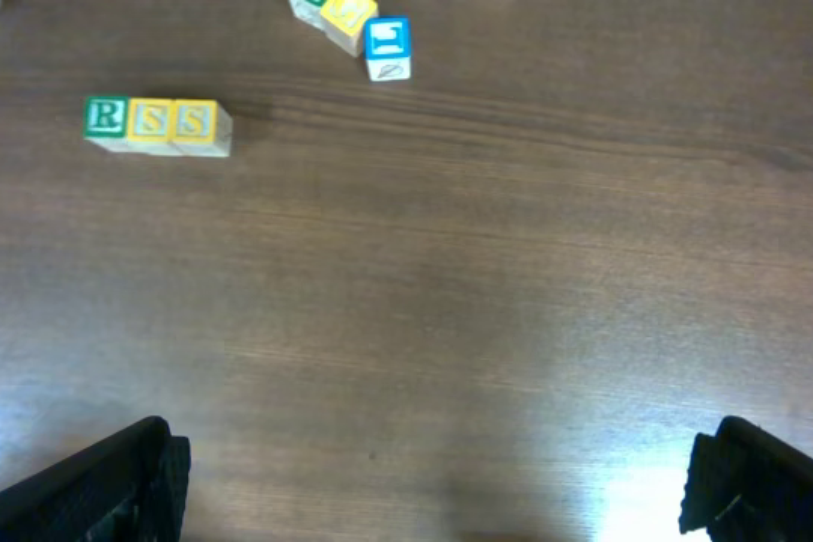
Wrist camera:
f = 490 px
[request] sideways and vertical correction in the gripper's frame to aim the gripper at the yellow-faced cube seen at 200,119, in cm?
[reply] 14.9 cm to the left, 2.6 cm up
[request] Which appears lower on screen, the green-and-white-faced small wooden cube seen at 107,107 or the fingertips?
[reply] The fingertips
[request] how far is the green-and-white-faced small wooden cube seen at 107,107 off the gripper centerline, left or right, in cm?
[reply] 21.5 cm to the left
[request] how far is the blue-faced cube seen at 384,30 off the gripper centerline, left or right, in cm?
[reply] 2.2 cm to the left
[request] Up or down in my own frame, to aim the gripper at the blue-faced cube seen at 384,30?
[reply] Up
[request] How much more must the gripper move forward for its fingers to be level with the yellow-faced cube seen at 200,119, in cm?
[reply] 27.7 cm
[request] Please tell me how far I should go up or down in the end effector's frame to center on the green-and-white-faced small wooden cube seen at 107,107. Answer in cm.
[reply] 3.4 cm up
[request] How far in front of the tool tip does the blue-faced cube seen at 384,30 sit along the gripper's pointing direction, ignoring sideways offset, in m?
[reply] 0.309 m
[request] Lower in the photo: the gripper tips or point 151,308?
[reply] The gripper tips
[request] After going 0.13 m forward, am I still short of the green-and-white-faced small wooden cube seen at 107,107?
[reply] Yes
